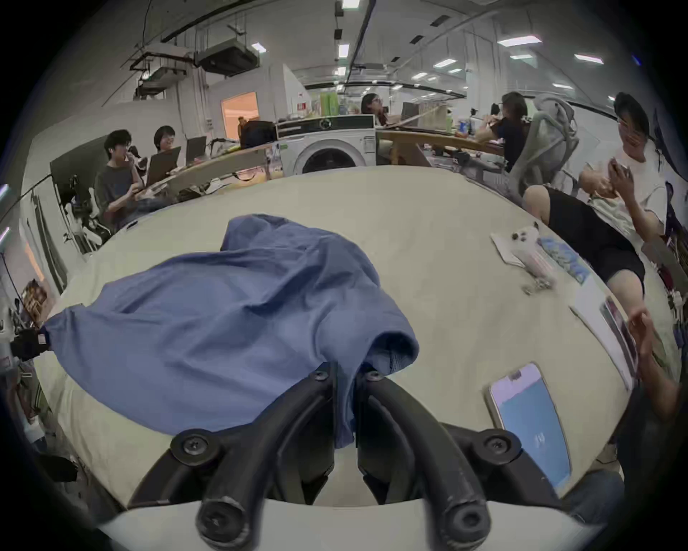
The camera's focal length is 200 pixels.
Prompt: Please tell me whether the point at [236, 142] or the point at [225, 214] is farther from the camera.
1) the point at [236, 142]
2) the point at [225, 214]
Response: 1)

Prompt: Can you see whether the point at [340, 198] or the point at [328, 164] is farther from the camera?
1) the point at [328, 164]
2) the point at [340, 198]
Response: 1)

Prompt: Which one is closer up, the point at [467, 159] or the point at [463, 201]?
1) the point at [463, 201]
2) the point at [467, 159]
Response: 1)

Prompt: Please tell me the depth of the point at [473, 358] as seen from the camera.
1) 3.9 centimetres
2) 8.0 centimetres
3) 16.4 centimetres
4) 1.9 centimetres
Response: 3)

